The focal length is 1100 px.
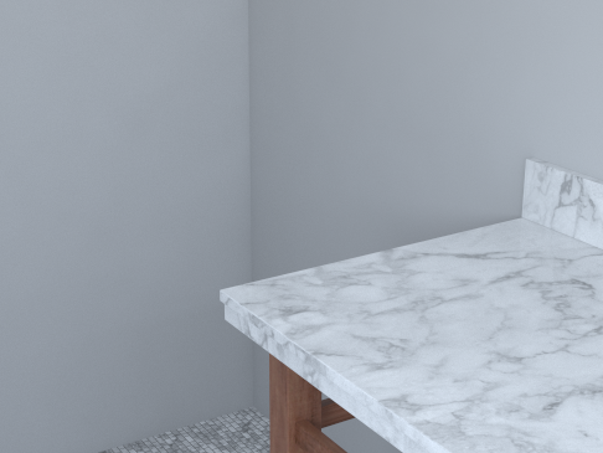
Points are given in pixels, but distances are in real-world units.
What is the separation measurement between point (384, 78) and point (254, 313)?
854mm

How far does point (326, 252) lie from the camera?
2.63 meters

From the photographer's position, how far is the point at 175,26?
2.63m

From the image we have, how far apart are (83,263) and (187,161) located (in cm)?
37

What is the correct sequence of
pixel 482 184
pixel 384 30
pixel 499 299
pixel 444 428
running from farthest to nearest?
pixel 384 30 → pixel 482 184 → pixel 499 299 → pixel 444 428

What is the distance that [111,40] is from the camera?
8.36 feet

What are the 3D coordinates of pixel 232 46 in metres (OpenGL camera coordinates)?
(-0.17, 0.45, -2.73)

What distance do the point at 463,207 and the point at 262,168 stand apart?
30.3 inches

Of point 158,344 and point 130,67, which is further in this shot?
point 158,344

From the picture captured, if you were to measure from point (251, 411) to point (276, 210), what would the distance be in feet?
2.08

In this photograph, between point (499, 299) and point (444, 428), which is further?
point (499, 299)

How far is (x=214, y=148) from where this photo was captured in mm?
2793

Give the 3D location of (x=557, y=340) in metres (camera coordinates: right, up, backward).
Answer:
(0.35, -0.16, -1.55)

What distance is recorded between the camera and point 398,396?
4.57 feet

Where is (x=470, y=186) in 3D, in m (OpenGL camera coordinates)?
(0.32, 0.08, -2.15)

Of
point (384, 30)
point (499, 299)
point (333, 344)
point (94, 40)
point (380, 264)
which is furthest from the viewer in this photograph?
point (94, 40)

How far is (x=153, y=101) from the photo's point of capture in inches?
105

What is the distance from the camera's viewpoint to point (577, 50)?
186 centimetres

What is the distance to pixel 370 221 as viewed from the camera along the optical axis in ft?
8.05

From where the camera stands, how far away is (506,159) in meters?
2.05

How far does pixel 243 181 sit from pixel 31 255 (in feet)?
1.95

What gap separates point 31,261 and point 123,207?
262 millimetres

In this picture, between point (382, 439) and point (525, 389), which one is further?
point (382, 439)
